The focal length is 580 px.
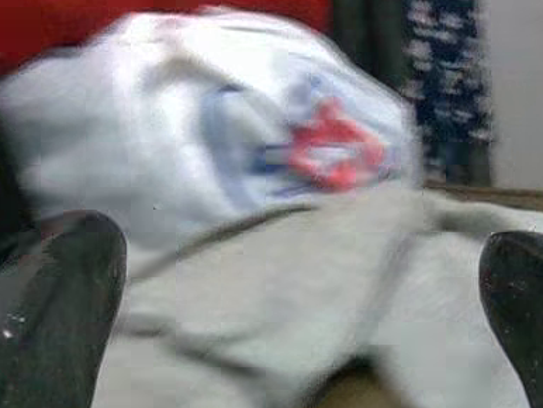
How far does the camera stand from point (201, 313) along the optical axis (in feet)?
0.707

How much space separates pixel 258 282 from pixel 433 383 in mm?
82

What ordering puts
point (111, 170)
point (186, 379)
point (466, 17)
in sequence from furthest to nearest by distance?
point (466, 17) → point (111, 170) → point (186, 379)

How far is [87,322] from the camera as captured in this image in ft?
0.269

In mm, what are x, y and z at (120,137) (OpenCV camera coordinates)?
(-88, -39, 333)

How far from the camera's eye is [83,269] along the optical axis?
0.261ft

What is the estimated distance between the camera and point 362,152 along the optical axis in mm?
391

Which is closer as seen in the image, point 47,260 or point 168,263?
point 47,260

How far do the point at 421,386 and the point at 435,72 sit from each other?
0.929 metres

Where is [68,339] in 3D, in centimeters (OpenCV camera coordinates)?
(-2.6, 1.8, 7.4)

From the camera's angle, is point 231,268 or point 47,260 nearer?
point 47,260

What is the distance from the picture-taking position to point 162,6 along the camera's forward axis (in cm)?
42.6

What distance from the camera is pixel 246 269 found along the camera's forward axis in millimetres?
248

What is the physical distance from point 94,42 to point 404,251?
25.5 cm

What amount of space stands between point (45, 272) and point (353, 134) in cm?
33.8

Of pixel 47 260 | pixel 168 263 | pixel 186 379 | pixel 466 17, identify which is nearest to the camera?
pixel 47 260

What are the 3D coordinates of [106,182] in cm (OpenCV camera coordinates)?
(-9.5, -1.2, 33.0)

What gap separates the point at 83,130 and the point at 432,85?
0.849m

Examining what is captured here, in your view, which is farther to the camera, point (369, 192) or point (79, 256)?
point (369, 192)

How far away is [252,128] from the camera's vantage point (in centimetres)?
34.7

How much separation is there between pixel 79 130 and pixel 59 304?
0.963ft

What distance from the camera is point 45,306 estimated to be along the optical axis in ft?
0.221

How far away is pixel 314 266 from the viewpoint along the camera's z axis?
258 mm
